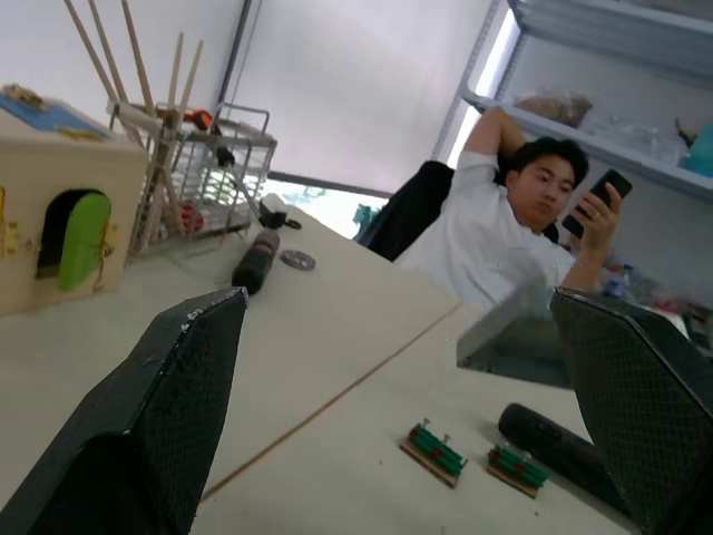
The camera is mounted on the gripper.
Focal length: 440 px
Input: Depth of the point at column 21, row 229 from the viewer?
Output: 28.4 centimeters
Input: Depth of the point at column 423, row 428 from the viewer?
Output: 34.0 centimeters
Input: Depth of the point at column 162, row 415 from the viewer?
Output: 6.3 centimeters
Input: Depth of the point at column 11, row 235 from the viewer?
Output: 28.1 centimeters
Input: Depth of the point at column 657, row 340 from the viewer?
Output: 6.9 centimeters
Input: Depth of the point at column 466, row 421 from the viewer?
Output: 40.0 centimeters
Input: What distance separates the point at column 614, row 441 from the point at column 11, row 235?
Output: 34.2 centimeters
